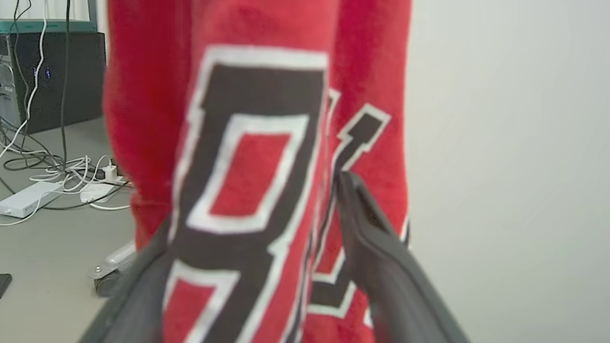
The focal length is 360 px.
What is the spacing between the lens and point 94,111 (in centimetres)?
198.3

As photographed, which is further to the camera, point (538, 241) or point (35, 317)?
point (35, 317)

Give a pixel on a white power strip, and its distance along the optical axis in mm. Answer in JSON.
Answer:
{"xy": [26, 198], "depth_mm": 1088}

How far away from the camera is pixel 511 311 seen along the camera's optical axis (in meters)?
0.619

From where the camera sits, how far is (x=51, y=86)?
1.608 metres

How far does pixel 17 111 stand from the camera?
1.504 meters

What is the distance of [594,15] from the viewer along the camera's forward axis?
0.455 metres

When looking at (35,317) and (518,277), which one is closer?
(518,277)

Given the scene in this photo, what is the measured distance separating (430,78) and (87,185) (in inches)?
46.75

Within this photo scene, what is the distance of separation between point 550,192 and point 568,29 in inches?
8.86

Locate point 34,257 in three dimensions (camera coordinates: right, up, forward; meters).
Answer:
(-0.706, -0.227, 0.883)

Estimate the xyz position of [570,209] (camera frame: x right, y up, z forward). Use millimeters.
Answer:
(382, -56, 537)

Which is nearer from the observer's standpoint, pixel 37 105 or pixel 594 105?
pixel 594 105

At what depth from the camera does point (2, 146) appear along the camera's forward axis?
1.455 metres

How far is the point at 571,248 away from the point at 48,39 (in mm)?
1956

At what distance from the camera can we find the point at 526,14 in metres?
0.483

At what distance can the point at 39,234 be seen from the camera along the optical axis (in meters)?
0.971

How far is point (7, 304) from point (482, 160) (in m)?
0.994
